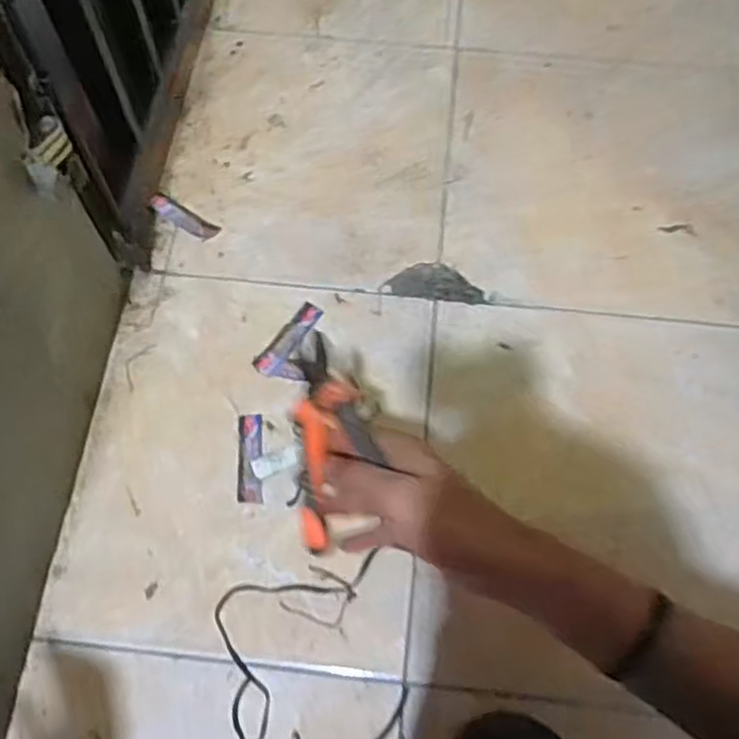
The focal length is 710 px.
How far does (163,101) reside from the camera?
0.85 metres

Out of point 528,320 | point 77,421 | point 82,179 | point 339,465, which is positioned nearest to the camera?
point 339,465

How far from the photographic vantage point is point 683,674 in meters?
0.39

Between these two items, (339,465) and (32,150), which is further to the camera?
(32,150)

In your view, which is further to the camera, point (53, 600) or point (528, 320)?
point (528, 320)

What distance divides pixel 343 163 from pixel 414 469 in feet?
1.90

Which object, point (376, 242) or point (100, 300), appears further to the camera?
point (376, 242)

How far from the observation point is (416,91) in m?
0.95

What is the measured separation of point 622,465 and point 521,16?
0.67 meters

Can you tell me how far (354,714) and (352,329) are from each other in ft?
1.27

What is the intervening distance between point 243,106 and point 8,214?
46.2cm

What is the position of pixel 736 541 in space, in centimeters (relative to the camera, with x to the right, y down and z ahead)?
(36.2, 17.0, 70.2)

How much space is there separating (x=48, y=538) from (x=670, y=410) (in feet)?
2.12

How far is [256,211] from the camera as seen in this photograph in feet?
2.85

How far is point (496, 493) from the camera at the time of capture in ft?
2.30

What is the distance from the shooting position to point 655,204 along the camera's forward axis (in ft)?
2.83

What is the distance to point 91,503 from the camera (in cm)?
71.6

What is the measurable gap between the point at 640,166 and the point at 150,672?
2.570ft

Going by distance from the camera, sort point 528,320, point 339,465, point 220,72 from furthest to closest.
1. point 220,72
2. point 528,320
3. point 339,465

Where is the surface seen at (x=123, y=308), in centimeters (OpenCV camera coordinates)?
(-28.0, -6.9, 81.0)

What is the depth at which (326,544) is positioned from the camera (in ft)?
1.62

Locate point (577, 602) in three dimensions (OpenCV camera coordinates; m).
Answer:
(0.117, 0.131, 0.400)

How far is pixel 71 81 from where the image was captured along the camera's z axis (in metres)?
0.69
